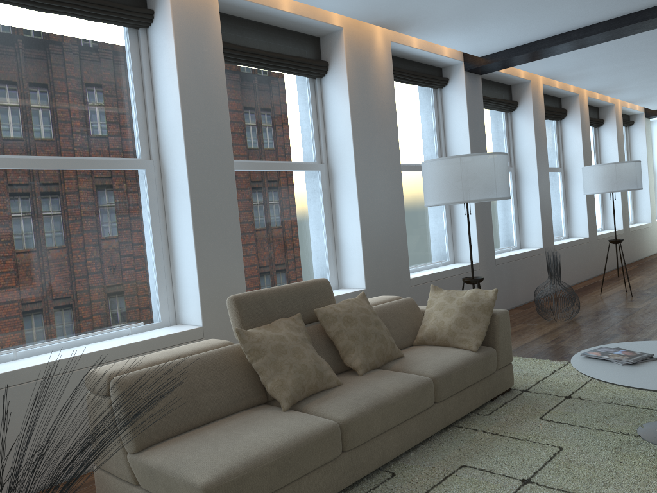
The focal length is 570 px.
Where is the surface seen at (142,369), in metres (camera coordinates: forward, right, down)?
(2.70, -0.88, 0.58)

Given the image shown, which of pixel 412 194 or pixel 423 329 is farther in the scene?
pixel 412 194

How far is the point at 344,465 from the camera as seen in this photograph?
8.78 feet

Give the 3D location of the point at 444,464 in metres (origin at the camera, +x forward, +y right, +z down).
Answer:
(2.90, 0.59, 1.11)

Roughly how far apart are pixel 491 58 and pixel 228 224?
391cm

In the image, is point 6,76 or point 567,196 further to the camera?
point 567,196

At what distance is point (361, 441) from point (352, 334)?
0.78 metres

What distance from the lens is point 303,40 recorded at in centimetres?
506

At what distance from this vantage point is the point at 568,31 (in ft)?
18.8

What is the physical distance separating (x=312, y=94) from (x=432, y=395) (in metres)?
3.10

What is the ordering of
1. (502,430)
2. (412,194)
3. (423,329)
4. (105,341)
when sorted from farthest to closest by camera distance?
1. (412,194)
2. (423,329)
3. (105,341)
4. (502,430)

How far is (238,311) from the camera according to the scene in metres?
3.16

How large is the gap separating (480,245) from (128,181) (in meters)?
4.23

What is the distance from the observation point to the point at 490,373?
3717 mm

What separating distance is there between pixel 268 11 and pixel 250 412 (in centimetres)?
314

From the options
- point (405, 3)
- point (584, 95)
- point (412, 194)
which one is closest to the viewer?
point (405, 3)

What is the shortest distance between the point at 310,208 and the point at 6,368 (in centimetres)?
277

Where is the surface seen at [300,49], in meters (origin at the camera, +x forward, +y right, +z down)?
(5.03, -0.25, -1.74)

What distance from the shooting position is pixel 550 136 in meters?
9.25

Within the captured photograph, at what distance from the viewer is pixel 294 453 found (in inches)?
96.0

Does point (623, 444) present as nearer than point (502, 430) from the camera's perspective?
Yes

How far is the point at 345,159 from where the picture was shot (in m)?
5.15

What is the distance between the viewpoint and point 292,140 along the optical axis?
16.5ft
